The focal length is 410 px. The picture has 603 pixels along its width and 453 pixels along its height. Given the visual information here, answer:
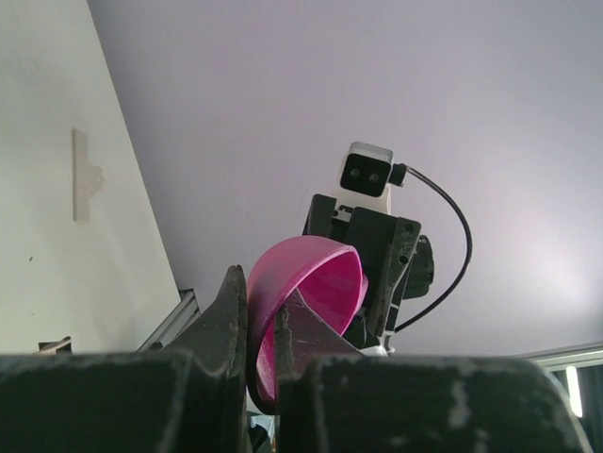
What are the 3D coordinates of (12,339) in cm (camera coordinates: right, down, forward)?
(-30.4, 11.9, 39.8)

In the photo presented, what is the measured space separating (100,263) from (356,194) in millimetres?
408

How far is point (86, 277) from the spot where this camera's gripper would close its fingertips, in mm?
488

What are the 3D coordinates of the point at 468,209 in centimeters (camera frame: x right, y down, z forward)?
(32.8, -3.3, 82.8)

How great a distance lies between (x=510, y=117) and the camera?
783 mm

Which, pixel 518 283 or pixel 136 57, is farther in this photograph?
pixel 518 283

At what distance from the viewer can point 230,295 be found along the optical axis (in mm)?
111

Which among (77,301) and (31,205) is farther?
(77,301)

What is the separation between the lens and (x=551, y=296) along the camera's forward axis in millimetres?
862

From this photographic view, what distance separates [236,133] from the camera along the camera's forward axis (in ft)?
2.674

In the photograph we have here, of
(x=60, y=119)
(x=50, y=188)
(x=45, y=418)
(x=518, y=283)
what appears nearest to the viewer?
(x=45, y=418)

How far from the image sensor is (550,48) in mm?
751

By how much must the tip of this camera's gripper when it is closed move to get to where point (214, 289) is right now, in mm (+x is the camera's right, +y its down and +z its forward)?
(-182, 122, 745)

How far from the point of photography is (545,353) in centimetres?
89.1

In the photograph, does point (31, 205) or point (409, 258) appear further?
point (31, 205)

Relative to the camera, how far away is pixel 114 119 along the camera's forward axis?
72.1cm

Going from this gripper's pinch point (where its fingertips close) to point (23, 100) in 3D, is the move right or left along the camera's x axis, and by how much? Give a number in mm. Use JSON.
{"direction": "left", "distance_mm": 346}

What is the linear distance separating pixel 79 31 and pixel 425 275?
26.94 inches

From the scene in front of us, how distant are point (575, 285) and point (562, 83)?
39.4cm

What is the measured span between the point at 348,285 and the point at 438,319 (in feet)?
2.643

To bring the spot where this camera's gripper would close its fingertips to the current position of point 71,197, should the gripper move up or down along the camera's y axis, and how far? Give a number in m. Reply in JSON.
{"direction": "up", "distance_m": 0.060}

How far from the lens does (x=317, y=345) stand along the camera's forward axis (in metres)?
0.080

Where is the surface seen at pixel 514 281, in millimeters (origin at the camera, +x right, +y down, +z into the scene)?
(432, 112, 858)

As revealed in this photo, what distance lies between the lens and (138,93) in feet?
2.634

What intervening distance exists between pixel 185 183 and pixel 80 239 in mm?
321

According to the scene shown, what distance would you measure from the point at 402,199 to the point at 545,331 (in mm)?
417

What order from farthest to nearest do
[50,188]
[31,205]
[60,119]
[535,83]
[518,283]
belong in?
[518,283], [535,83], [60,119], [50,188], [31,205]
